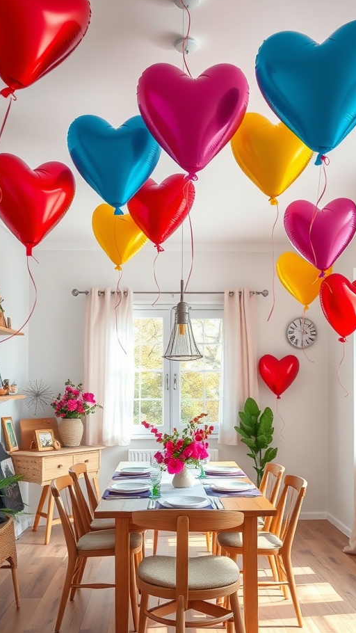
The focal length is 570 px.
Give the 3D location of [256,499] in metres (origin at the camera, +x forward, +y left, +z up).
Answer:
(3.19, -0.44, -1.02)

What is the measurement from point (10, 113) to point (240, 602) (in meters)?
3.14

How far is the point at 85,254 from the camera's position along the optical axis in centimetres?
582

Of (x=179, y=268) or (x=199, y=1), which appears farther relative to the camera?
(x=179, y=268)

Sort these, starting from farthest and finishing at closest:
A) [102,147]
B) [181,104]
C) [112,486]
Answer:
[112,486] > [102,147] > [181,104]

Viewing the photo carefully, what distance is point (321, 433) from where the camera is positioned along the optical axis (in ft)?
18.8

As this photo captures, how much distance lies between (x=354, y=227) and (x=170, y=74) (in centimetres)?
149

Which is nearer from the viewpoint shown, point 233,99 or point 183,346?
point 233,99

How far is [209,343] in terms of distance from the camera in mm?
5845

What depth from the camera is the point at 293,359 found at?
18.4 feet

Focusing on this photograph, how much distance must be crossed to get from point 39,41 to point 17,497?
3.98 metres

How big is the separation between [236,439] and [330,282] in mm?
2628

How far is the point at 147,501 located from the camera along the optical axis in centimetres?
314

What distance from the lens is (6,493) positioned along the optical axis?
14.6 ft

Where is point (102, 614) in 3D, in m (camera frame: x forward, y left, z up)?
(3.38, 0.45, -1.76)

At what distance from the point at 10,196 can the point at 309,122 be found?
49.4 inches

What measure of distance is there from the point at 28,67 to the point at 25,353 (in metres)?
4.37

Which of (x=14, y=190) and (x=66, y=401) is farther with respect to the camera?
(x=66, y=401)

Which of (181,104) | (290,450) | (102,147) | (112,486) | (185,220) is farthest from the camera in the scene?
(290,450)

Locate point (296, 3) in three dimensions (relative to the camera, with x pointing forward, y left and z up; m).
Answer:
(2.16, -0.45, 1.19)

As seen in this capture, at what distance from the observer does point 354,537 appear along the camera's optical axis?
4537 mm

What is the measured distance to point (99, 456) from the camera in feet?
17.4

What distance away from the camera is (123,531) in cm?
299
